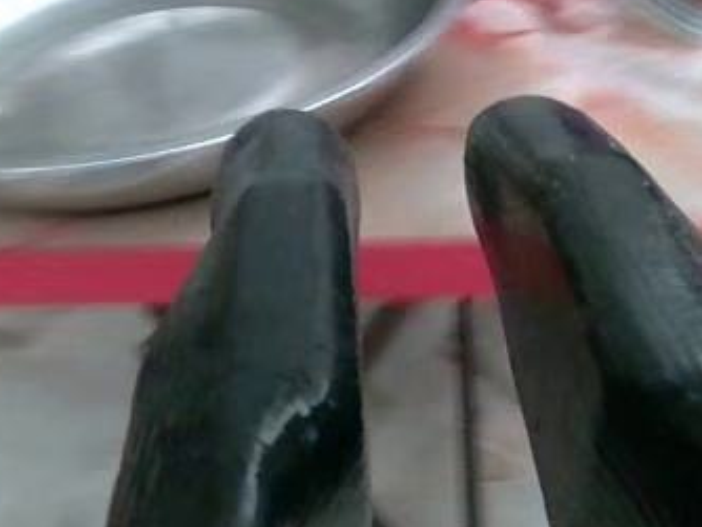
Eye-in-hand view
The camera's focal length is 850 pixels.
Q1. Please identify which of point 223,76 and point 154,366 is nearest the camera. Reply in plain English.
A1. When point 223,76 and point 154,366 are compared by distance to the camera, the closer is point 154,366.

Q2. In this picture, how far from the camera is point 91,64 in millimetres? A rough figure will do. Reply in plain English.
A2. As far as I can tell, point 91,64 is 267 mm from the camera.

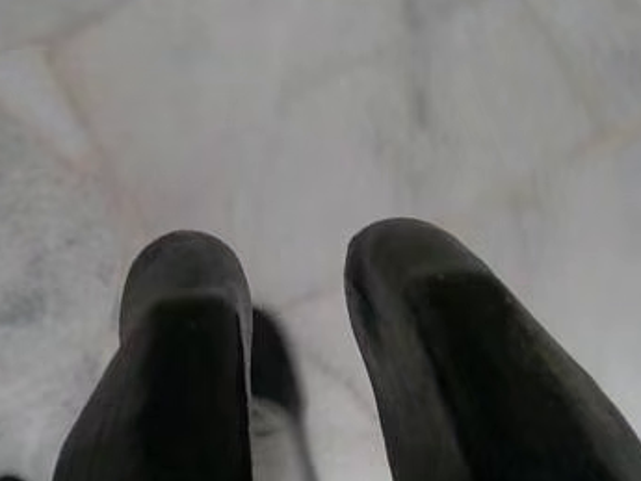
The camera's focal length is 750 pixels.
Q3. In this picture, how far from the camera is point 552,73 in millimetres? A rough figure will do. Reply in plain English.
A3. As far as I can tell, point 552,73 is 663 mm from the camera.

